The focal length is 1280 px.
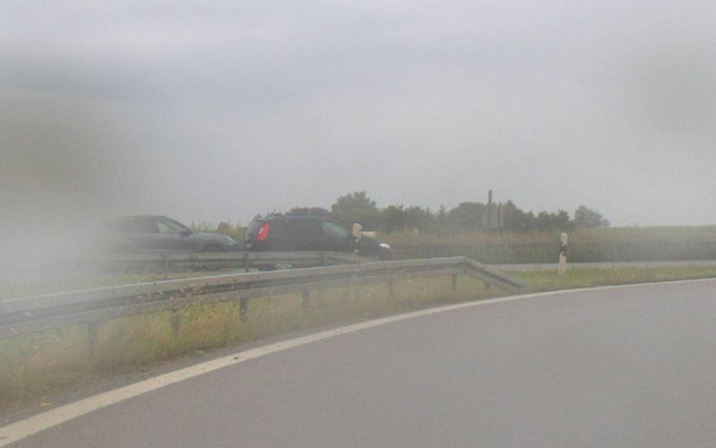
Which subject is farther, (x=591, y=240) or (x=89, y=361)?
(x=591, y=240)

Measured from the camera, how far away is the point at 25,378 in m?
10.7

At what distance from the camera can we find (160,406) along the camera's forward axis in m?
9.68

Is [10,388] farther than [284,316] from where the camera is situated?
No

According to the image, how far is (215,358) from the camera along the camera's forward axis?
505 inches

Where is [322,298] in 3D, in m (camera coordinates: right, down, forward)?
(-0.54, 1.07, 19.34)

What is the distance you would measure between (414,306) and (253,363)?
821 cm

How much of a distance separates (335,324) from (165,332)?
3.65 metres

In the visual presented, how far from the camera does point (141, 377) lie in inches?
451

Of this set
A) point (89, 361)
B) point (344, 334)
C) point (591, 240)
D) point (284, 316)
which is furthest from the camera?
point (591, 240)

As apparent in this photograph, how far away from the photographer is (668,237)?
51408 millimetres

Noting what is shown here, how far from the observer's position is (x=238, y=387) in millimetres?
10952

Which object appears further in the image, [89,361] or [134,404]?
[89,361]

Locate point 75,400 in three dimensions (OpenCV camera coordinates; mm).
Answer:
(-2188, 1302, 9858)

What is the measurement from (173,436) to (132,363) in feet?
13.2

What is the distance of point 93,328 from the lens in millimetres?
14172

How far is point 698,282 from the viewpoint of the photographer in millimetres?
29457

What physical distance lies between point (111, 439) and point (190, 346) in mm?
5177

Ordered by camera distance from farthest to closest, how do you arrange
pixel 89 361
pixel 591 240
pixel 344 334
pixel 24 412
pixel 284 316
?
pixel 591 240
pixel 284 316
pixel 344 334
pixel 89 361
pixel 24 412

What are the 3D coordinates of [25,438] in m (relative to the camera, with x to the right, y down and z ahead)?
(-2.12, 1.30, 8.14)

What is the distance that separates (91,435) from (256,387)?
8.86 ft

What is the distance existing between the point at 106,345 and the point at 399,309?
26.5 ft

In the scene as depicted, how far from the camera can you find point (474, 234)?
48.9 metres
